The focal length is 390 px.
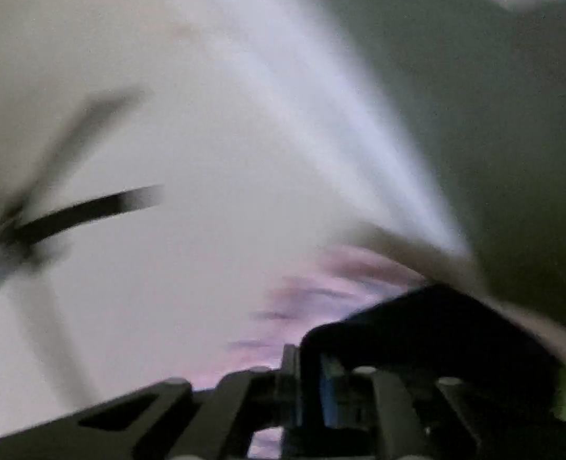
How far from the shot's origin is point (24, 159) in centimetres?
38.8

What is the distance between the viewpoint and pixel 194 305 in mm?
503

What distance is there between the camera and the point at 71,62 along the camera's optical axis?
392 millimetres

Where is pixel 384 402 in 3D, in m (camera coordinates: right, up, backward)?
(0.021, -0.036, -0.075)

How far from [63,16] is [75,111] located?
125mm

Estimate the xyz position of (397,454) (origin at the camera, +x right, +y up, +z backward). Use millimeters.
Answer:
(19, -37, -56)

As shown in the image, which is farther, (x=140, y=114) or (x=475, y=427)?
(x=140, y=114)

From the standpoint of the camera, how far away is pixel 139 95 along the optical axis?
1.451ft

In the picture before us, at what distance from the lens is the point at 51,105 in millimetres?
392

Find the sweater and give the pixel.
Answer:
(427, 334)

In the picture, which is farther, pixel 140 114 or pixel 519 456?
pixel 140 114

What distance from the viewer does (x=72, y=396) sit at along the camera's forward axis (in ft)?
1.464

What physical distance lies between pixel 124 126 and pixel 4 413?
41.6 cm

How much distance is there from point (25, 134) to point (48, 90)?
59mm

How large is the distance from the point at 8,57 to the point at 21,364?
1.247 feet

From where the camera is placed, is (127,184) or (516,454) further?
(127,184)

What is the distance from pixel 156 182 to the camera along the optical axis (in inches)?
18.47

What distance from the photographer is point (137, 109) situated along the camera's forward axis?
444mm
